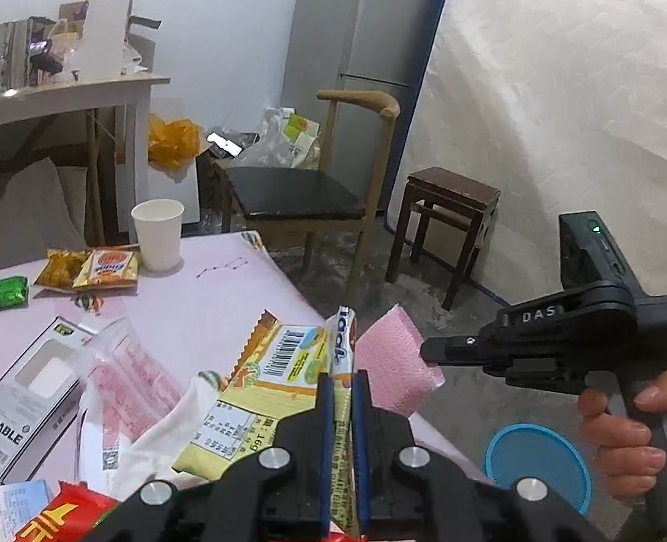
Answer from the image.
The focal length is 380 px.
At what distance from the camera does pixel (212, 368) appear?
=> 348 millimetres, roughly.
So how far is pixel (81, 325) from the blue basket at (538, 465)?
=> ~858 millimetres
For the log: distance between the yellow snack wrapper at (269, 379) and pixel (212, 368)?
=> I'd say 236 millimetres.
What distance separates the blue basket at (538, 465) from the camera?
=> Estimated at 644 millimetres.
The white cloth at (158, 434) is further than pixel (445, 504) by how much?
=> Close to 147 millimetres.
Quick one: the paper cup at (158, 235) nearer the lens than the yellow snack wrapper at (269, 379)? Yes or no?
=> No.
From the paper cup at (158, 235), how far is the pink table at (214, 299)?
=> Looks like 112 millimetres.
